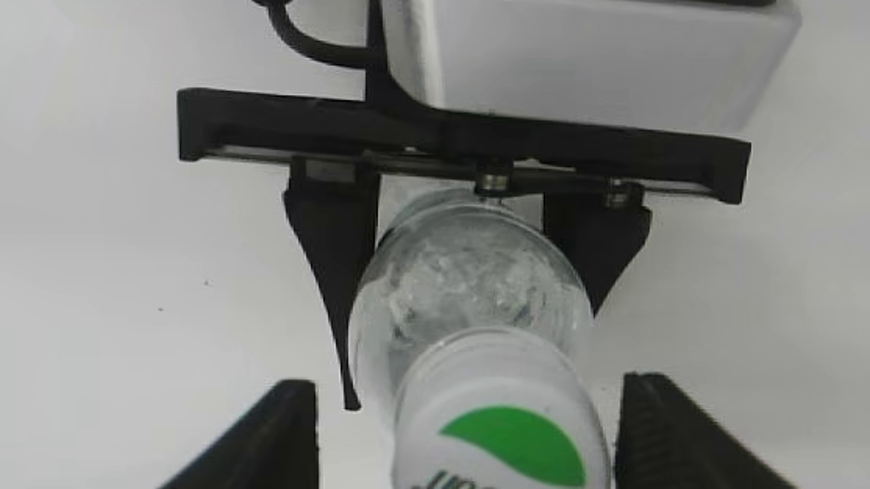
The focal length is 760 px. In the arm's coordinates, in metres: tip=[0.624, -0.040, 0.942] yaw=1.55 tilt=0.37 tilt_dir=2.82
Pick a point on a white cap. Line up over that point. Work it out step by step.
White cap: at (502, 466)
Spot straight below the gripper: (472, 433)
Offset right in the picture ≈ 0.001 m
Offset up in the picture ≈ 0.002 m
Picture right, in the arm's axes = (cos(yaw), sin(yaw)) = (cos(1.55), sin(1.55)) = (0.021, 1.000)
Picture up, in the arm's axes = (-sin(yaw), cos(yaw)) = (-1.000, 0.021)
Move = offset right × picture right + offset up × picture up = 0.001 × (0.021, 1.000) + 0.002 × (-1.000, 0.021) = (-0.002, 0.001) m
New position = tip + move = (0.624, -0.040) + (-0.002, 0.001) = (0.622, -0.039) m
Length of the move = √((-0.002)² + 0.001²) = 0.002 m
Lined up already (within 0.02 m)? 0.002 < 0.02, so yes
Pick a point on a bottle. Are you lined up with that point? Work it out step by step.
Bottle: at (488, 331)
Spot straight below the gripper: (472, 433)
Offset right in the picture ≈ 0.001 m
Offset up in the picture ≈ 0.017 m
Picture right, in the arm's axes = (cos(yaw), sin(yaw)) = (cos(1.55), sin(1.55)) = (0.021, 1.000)
Picture up, in the arm's axes = (-sin(yaw), cos(yaw)) = (-1.000, 0.021)
Move = offset right × picture right + offset up × picture up = 0.001 × (0.021, 1.000) + 0.017 × (-1.000, 0.021) = (-0.017, 0.001) m
New position = tip + move = (0.624, -0.040) + (-0.017, 0.001) = (0.607, -0.039) m
Length of the move = √((-0.017)² + 0.001²) = 0.017 m
Lined up (within 0.02 m)? 0.017 < 0.02, so yes
